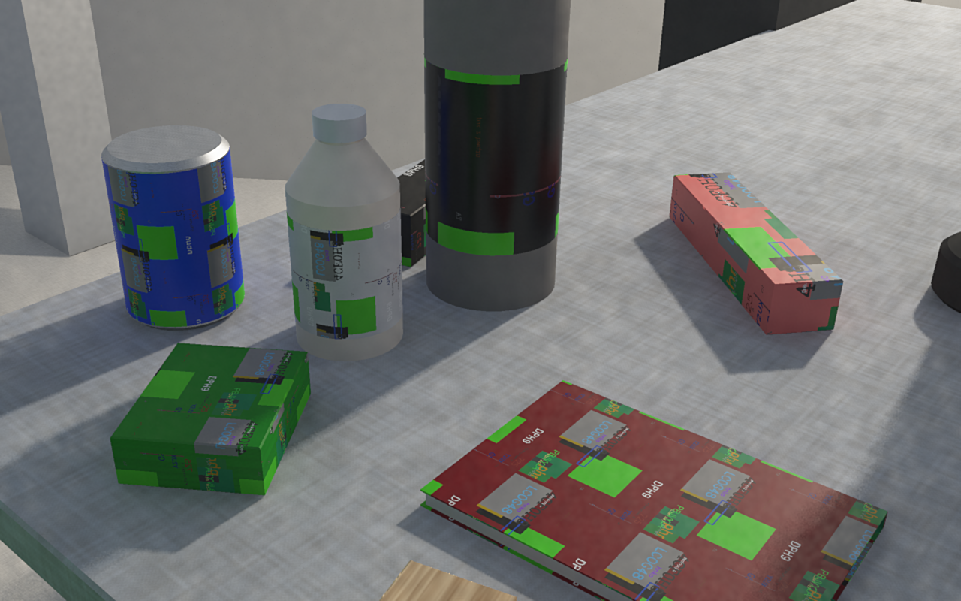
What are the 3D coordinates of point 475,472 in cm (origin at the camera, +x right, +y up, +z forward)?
(-0.2, -8.4, 50.8)

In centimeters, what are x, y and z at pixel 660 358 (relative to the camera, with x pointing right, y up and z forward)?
(10.8, -3.5, 62.4)

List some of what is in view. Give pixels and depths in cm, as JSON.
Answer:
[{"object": "book", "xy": [651, 508], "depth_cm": 48.6}, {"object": "box", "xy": [755, 255], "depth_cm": 67.0}]

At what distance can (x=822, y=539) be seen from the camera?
469 mm

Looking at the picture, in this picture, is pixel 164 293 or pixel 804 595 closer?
pixel 804 595

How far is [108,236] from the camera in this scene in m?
2.581

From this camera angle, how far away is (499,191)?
2.077ft

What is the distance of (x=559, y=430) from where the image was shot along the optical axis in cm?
54.0

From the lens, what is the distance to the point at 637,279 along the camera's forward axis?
0.717 meters

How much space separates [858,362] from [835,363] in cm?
1.4

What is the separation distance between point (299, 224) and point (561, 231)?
25.8cm

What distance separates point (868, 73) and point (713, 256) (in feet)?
1.902

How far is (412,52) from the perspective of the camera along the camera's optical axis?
276.8cm

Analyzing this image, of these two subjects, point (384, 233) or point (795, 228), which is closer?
point (384, 233)

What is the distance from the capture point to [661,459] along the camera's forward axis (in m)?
0.519

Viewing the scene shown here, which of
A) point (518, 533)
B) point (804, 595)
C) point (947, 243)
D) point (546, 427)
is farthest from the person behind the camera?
point (947, 243)

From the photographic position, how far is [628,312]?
0.675 m

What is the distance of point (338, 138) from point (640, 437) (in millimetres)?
228
